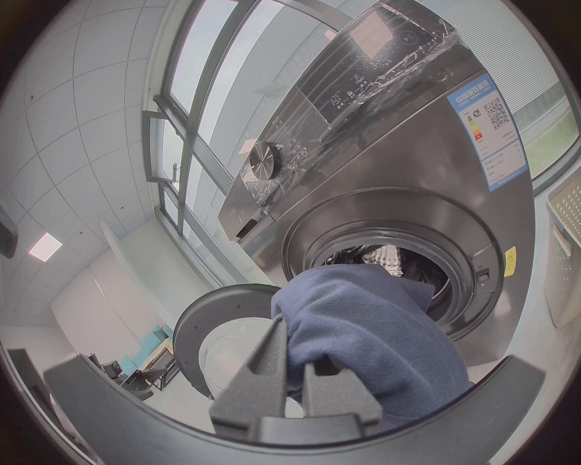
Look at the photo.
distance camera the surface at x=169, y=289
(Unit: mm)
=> I'd estimate 2809 millimeters.
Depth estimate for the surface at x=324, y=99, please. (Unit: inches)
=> I'd say 5.5 inches.
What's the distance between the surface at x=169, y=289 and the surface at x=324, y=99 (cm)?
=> 406.4 centimeters or so.
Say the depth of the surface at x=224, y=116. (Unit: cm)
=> About 110.6 centimeters.
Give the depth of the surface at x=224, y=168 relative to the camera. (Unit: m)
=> I'd say 1.423 meters.
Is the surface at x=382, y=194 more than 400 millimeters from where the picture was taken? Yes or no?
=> No
